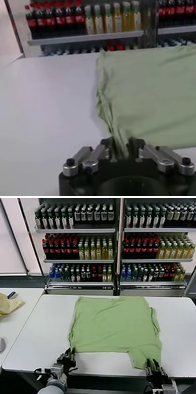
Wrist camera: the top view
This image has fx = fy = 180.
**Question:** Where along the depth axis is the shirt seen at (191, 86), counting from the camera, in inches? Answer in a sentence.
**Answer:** The shirt seen at (191, 86) has a depth from the camera of 12.3in.

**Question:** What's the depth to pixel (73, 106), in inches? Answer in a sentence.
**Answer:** Pixel (73, 106) has a depth from the camera of 11.8in.

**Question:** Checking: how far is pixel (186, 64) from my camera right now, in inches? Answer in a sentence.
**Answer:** The camera's distance to pixel (186, 64) comes out to 15.6in.

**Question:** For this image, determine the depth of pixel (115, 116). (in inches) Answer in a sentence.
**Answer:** The distance from the camera to pixel (115, 116) is 10.2in.

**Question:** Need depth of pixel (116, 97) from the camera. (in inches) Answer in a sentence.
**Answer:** Pixel (116, 97) lies at roughly 12.1in from the camera.

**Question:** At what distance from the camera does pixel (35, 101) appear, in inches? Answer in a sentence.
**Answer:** The estimated depth of pixel (35, 101) from the camera is 13.0in.

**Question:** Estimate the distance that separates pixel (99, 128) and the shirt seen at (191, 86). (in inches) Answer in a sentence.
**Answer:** Measured in 3D, the distance from pixel (99, 128) to the shirt seen at (191, 86) is 7.7in.

